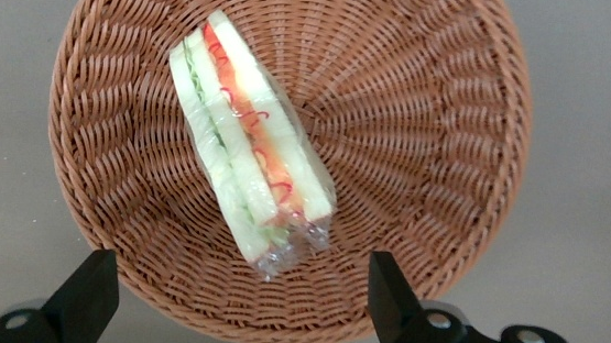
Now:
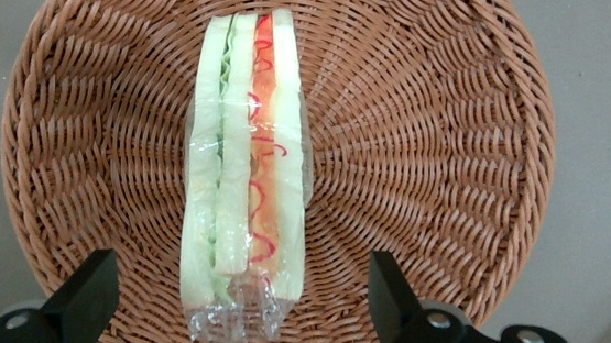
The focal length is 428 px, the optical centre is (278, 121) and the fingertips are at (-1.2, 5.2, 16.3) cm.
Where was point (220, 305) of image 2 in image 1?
[276, 248]
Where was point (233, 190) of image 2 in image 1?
[243, 163]
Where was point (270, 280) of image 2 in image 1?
[300, 211]
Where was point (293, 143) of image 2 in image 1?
[270, 104]
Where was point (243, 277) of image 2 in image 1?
[278, 219]
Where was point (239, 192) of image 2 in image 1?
[248, 163]
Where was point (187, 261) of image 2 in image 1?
[234, 228]
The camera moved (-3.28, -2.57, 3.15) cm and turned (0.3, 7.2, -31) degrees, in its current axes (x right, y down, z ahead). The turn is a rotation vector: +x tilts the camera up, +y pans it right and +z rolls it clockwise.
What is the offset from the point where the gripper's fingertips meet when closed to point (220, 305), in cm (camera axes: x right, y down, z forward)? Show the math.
In image 1: (276, 248)
Lens distortion: small
Corrected for the turn = (276, 248) rotated by (-0.3, -7.2, 31) degrees = (157, 219)
Parallax in y = 219 − 305 = -86 px
Pixels from centre = 219 − 121 = 98 px
Depth = (focal length × move down − pixels from centre × move ahead) / parallax = (428 × (-2.57) − 98 × 3.15) / (-86) = (-1099.96 − 308.7) / (-86) = -1408.66 / (-86) = 16.4 cm
Right of the camera = (x − centre x) × depth / focal length = (220 − 278) × 16.4 / 428 = -2.2 cm
Down from the camera = (y − centre y) × depth / focal length = (305 − 121) × 16.4 / 428 = 7.1 cm
From the fingertips = (right, down, depth) − fingertips = (-2.2, 7.1, 16.4) − (-1.2, 5.2, 16.3) = (-1.0, 1.9, 0.1) cm
Between the fingers? no
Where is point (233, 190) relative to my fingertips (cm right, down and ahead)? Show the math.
In image 1: (243, 163)
Lens distortion: small
Corrected for the turn = (243, 163) rotated by (-0.3, -7.2, 31) degrees = (173, 127)
Parallax in y = 127 − 190 = -63 px
Pixels from centre = 127 − 121 = 6 px
Depth = (focal length × move down − pixels from centre × move ahead) / parallax = (428 × (-2.57) − 6 × 3.15) / (-63) = (-1099.96 − 18.9) / (-63) = -1118.86 / (-63) = 17.8 cm
Right of the camera = (x − centre x) × depth / focal length = (233 − 278) × 17.8 / 428 = -1.9 cm
Down from the camera = (y − centre y) × depth / focal length = (190 − 121) × 17.8 / 428 = 2.9 cm
From the fingertips = (right, down, depth) − fingertips = (-1.9, 2.9, 17.8) − (-1.2, 5.2, 16.3) = (-0.7, -2.3, 1.5) cm
Between the fingers? no
